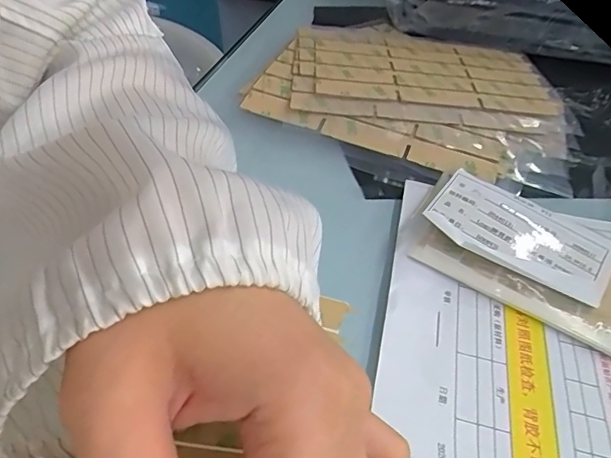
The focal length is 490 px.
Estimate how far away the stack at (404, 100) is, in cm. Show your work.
Opposite edges: (240, 92), (567, 164)
True size ≈ 26.4 cm
Size in the image = √((567 − 240)² + (164 − 92)²) = 335 px
Distance from the camera = focal length × true size / size in the image = 490 × 26.4 / 335 = 38.6 cm
